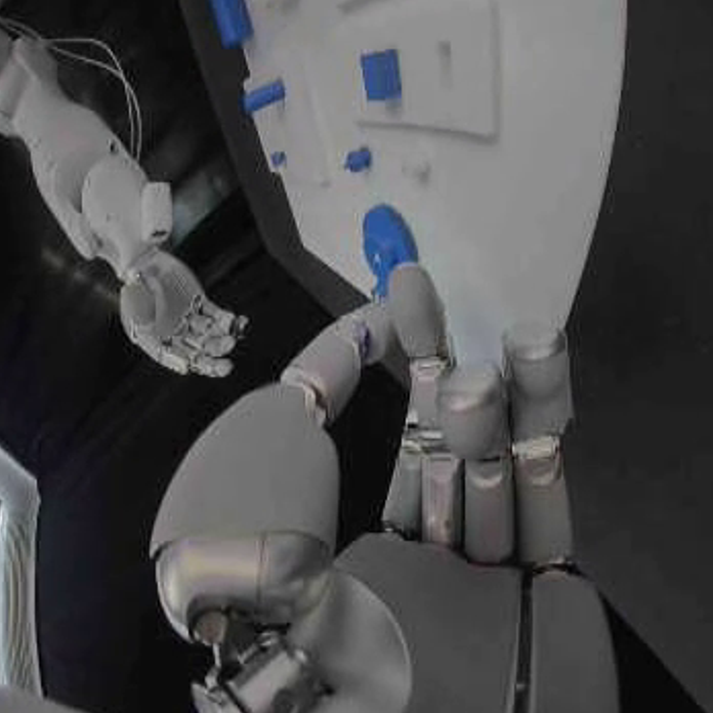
* **closer to viewer pixel (589,554) vs pixel (556,189):** pixel (556,189)
* **greater camera distance (pixel (304,304), pixel (589,130)):** pixel (304,304)
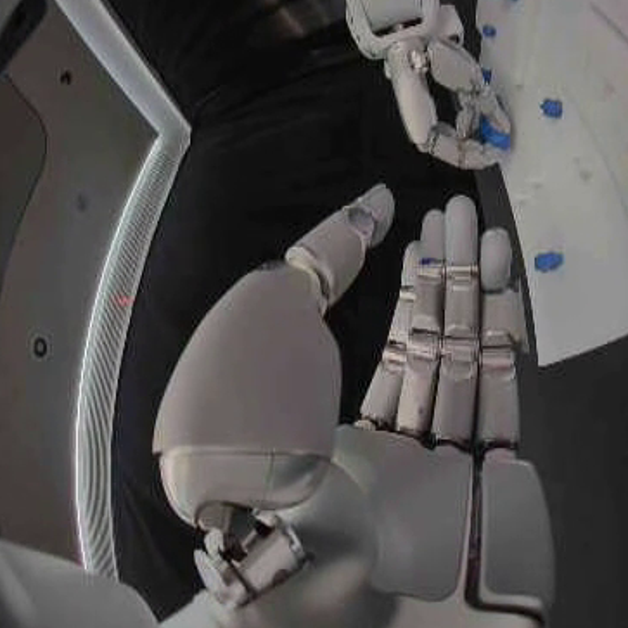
* **closer to viewer pixel (507,168) vs pixel (528,158):** pixel (528,158)
* **greater camera distance (pixel (341,99), pixel (514,90)):** pixel (341,99)
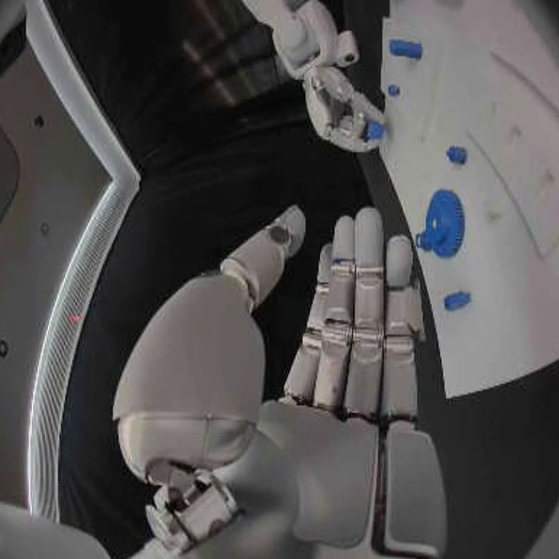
* **closer to viewer pixel (426,102) vs pixel (294,91):** pixel (426,102)
* **greater camera distance (pixel (151,181), pixel (255,141)):** pixel (151,181)
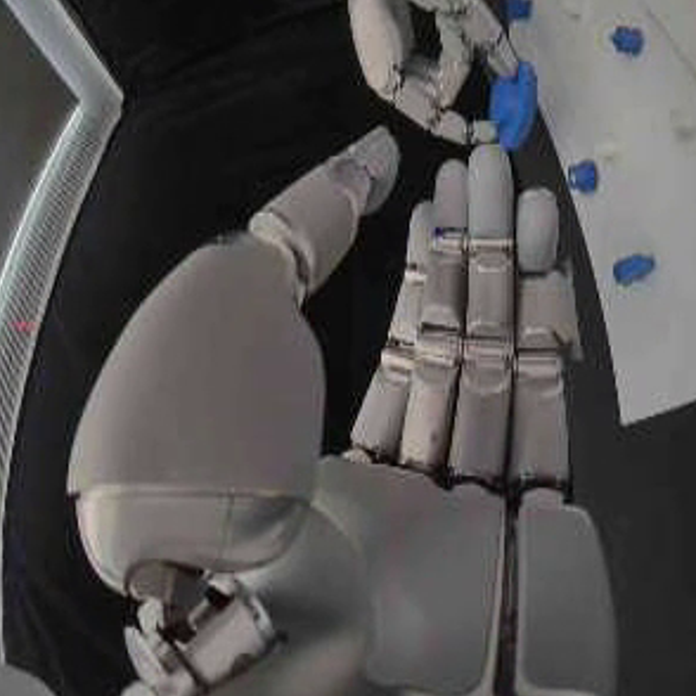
* **closer to viewer pixel (105,188) vs pixel (58,337):** pixel (58,337)
* **greater camera distance (pixel (119,233), pixel (337,91)):** pixel (119,233)
